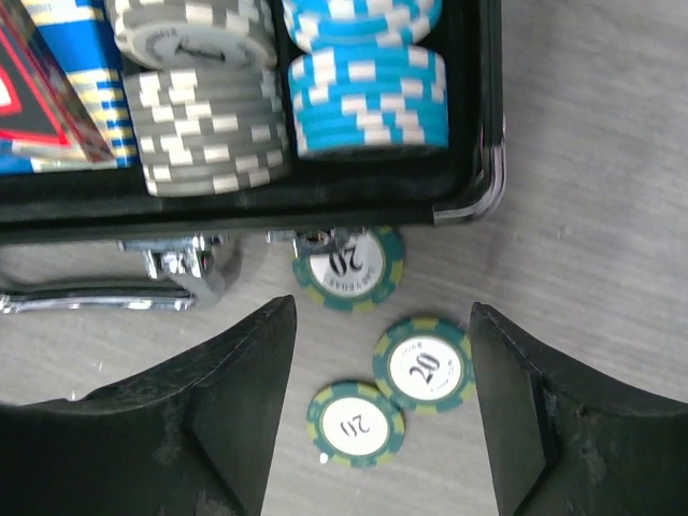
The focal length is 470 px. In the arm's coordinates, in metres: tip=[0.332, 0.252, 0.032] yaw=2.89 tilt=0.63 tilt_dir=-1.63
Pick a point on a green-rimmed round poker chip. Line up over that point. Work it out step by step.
Green-rimmed round poker chip: pixel (349, 280)
Going straight down, the gripper lands at: (386, 294)
Error right in the picture ≈ -0.013 m
Error up in the picture ≈ 0.004 m
Picture right, in the arm's axes = (cos(yaw), sin(yaw)) = (cos(2.89), sin(2.89)) = (-0.969, 0.249)
Picture up, in the arm's axes = (-sin(yaw), cos(yaw)) = (-0.249, -0.969)
Move = error right * picture right + error up * picture up = -0.013 * (-0.969, 0.249) + 0.004 * (-0.249, -0.969) = (0.012, -0.007) m
New position = tip + move = (0.332, 0.252) + (0.012, -0.007) = (0.344, 0.245) m
Distance to move = sqrt(0.012^2 + (-0.007)^2) = 0.014 m
Lined up before the move (within 0.02 m)? 0.014 < 0.02, so yes
